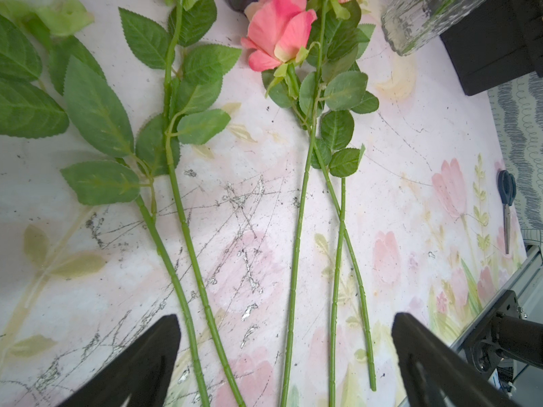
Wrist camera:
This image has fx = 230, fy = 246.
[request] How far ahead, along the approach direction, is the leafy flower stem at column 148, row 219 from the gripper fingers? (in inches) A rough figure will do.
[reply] 3 in
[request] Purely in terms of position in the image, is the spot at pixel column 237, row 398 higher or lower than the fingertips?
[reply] lower
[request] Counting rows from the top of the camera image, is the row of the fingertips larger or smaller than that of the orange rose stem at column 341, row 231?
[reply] larger
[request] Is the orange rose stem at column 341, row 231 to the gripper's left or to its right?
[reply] right
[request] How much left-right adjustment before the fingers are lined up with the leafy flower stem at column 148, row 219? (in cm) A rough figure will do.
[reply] left 11 cm
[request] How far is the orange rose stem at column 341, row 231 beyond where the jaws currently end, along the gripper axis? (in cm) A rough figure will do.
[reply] 16 cm
